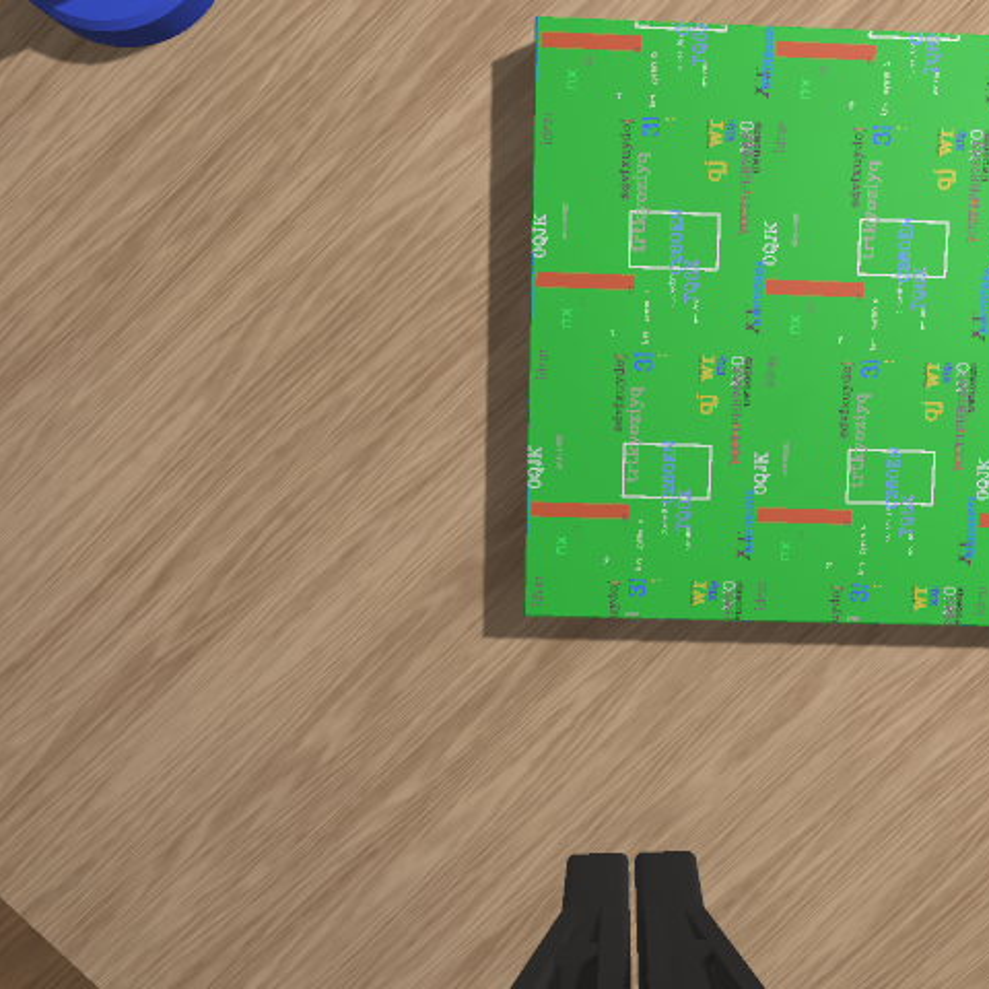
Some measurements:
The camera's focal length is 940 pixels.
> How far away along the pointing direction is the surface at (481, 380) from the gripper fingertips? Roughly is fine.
Approximately 28 cm.
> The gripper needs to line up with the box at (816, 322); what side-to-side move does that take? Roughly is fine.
It's 8 cm right.
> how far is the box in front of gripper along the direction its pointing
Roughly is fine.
26 cm along the approach axis.
